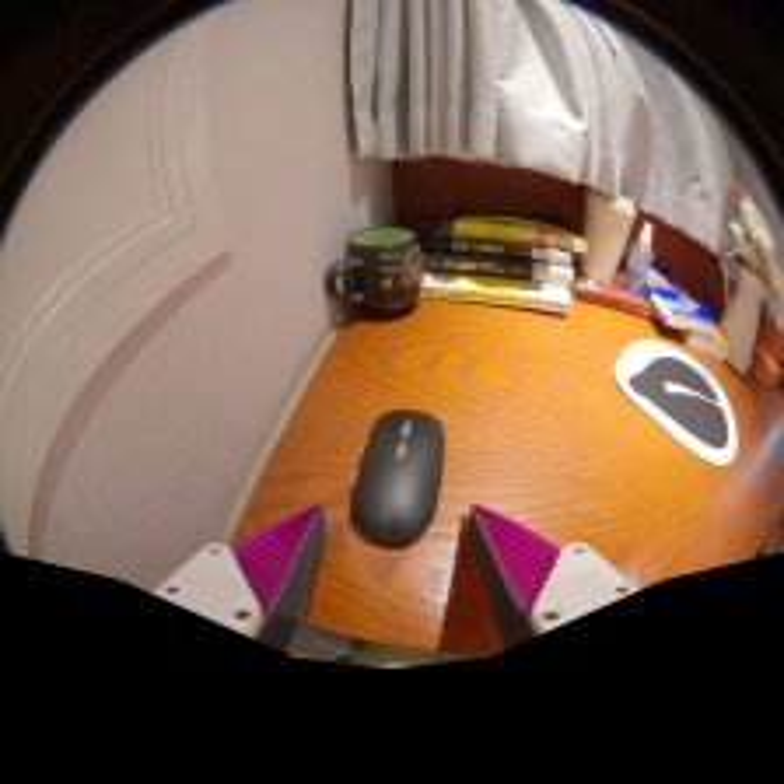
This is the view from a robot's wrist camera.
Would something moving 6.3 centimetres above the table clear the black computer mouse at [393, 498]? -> yes
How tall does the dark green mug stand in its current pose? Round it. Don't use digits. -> ten centimetres
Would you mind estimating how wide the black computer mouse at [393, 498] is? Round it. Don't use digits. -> six centimetres
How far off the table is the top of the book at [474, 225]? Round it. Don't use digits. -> nine centimetres
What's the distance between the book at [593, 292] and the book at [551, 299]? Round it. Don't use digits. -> eleven centimetres
